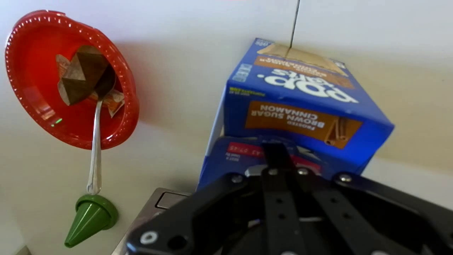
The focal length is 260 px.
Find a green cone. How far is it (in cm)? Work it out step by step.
Position in the image: (96, 216)
Edge pixels: (77, 201), (94, 234)
Apparent size = sqrt((94 - 77)**2 + (234 - 201)**2) = 37 px
Real size ~ 6.1 cm
Distance = focal length * real size / apparent size = 260 * 6.1 / 37 = 42.9 cm
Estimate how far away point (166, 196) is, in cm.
32.9
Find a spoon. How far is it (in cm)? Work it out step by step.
Position in the image: (106, 83)
Edge pixels: (90, 194), (107, 66)
Apparent size = sqrt((107 - 90)**2 + (194 - 66)**2) = 129 px
Real size ~ 14.7 cm
Distance = focal length * real size / apparent size = 260 * 14.7 / 129 = 29.6 cm
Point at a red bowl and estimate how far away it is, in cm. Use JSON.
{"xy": [47, 34], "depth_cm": 27.0}
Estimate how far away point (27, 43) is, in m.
0.267
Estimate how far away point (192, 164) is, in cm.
34.7
